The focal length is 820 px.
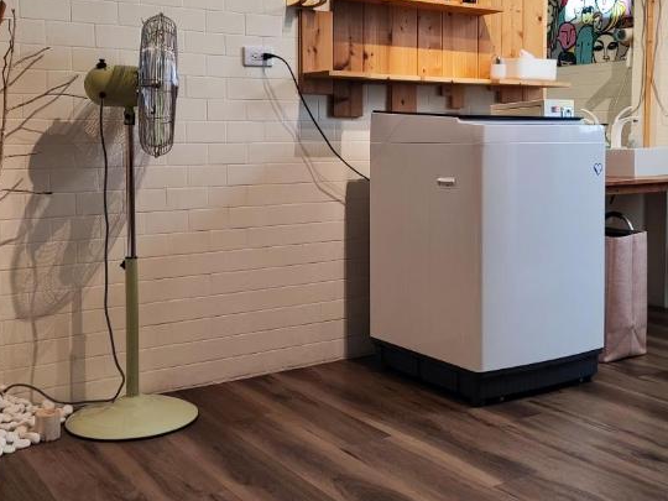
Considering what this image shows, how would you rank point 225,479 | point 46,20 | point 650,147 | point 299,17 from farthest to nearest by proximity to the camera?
point 650,147, point 299,17, point 46,20, point 225,479

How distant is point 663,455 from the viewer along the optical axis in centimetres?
250

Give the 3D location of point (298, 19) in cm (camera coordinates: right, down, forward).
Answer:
(-15, -96, 335)

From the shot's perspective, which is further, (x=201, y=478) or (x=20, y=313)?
(x=20, y=313)

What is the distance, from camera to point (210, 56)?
3.16 metres

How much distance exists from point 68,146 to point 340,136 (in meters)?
1.15

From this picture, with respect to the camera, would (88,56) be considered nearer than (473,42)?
Yes

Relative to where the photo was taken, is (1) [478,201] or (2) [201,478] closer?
(2) [201,478]

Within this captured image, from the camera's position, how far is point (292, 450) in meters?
2.60

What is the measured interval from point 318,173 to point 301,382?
2.85ft

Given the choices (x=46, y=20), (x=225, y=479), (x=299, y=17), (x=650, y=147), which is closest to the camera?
(x=225, y=479)

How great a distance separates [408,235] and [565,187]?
62cm

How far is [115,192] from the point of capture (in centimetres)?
304

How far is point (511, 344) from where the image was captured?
2.96 metres

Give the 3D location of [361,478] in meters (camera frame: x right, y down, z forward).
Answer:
(0.08, 0.64, 2.39)

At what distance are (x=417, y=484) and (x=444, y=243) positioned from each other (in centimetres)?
97

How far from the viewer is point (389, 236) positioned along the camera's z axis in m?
3.29

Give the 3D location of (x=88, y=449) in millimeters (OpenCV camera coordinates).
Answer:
(-755, 609, 2626)

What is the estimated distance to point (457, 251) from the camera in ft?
9.70

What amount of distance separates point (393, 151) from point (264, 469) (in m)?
1.34

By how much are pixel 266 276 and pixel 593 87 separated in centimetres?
212

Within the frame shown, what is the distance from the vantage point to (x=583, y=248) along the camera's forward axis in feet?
10.2

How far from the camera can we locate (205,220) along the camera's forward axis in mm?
3232
